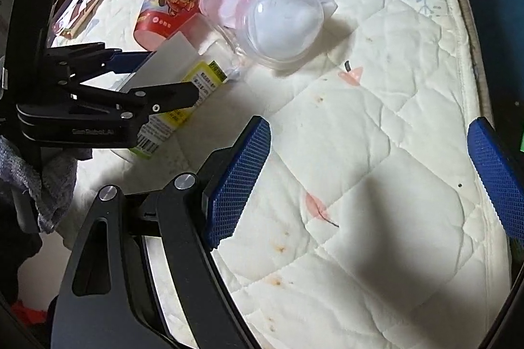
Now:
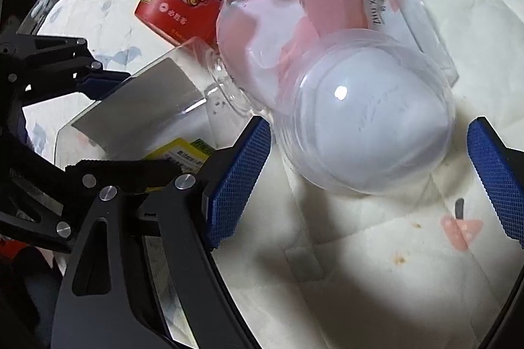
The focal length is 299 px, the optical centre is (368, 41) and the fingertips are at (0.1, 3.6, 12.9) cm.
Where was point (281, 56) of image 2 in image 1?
[236, 8]
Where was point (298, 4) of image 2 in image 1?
out of view
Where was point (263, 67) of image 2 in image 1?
[228, 16]
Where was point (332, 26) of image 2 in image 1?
out of view
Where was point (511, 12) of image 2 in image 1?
out of view
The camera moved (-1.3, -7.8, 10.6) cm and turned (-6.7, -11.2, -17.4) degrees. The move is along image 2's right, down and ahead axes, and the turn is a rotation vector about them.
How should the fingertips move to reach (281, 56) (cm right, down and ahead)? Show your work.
Match in image 1: (236, 8)
Lens distortion: too large to triangulate
Estimated depth ~ 11.9 cm
Right of the camera = (x - centre x) * depth / focal length = (281 - 368) * 11.9 / 299 = -3.5 cm
Down from the camera = (y - centre y) * depth / focal length = (56 - 41) * 11.9 / 299 = 0.6 cm
From the fingertips = (right, down, depth) - fingertips = (-3.5, 0.6, 11.9) - (0.1, 3.6, 12.9) = (-3.6, -3.0, -1.0) cm
Between the fingers? no
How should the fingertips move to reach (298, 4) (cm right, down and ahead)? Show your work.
Match in image 1: out of view, so can't triangulate
Estimated depth ~ 12.5 cm
Right of the camera = (x - centre x) * depth / focal length = (298 - 368) * 12.5 / 299 = -2.9 cm
Down from the camera = (y - centre y) * depth / focal length = (4 - 41) * 12.5 / 299 = -1.5 cm
From the fingertips = (right, down, depth) - fingertips = (-2.9, -1.5, 12.5) - (0.1, 3.6, 12.9) = (-3.0, -5.1, -0.4) cm
Between the fingers? no
